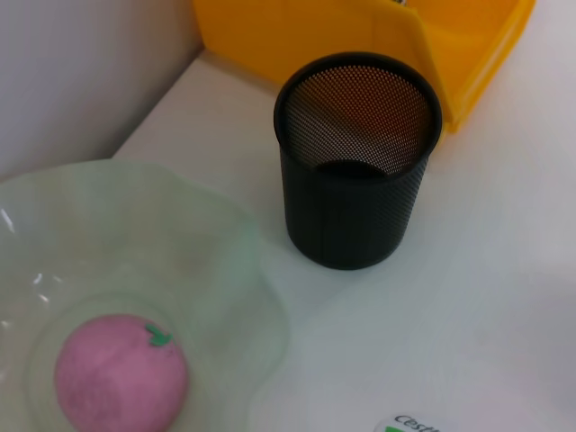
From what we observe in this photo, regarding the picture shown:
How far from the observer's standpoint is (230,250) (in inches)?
12.09

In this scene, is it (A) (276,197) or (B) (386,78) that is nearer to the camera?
(B) (386,78)

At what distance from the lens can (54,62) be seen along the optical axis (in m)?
0.328

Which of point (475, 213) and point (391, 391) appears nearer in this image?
point (391, 391)

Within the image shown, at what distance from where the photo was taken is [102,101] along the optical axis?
37.8 cm

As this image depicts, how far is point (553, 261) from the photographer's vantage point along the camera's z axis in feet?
1.110

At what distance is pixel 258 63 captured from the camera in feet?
1.330

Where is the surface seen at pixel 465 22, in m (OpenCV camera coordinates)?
(0.137, -0.145, 0.411)

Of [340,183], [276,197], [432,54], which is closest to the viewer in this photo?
[340,183]

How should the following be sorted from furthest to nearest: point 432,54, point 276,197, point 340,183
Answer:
point 276,197 > point 432,54 > point 340,183

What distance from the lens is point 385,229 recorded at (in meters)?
0.306

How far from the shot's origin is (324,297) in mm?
334

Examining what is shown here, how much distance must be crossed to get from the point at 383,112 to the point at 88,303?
21.1cm

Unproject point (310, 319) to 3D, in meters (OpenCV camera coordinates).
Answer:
(0.017, 0.060, 0.327)

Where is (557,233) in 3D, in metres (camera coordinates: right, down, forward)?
(0.173, 0.010, 0.347)

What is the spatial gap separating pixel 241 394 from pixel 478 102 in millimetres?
269

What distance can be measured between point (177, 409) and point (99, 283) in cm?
10.3

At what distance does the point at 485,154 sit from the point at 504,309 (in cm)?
11.2

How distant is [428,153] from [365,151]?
0.100 metres

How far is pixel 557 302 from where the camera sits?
325mm

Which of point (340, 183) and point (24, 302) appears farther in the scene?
point (24, 302)

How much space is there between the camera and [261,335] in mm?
283

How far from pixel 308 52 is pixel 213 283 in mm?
161
